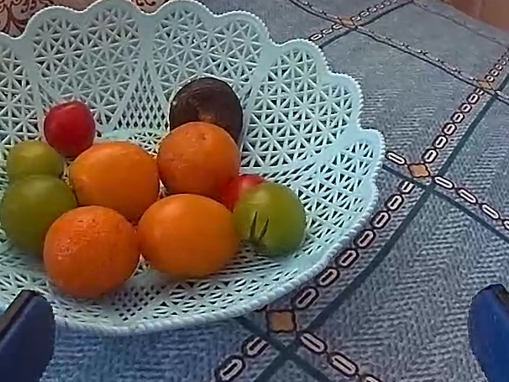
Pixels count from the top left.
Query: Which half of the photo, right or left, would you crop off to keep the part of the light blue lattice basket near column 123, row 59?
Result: Right
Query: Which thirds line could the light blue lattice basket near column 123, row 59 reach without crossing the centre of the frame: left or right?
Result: Left
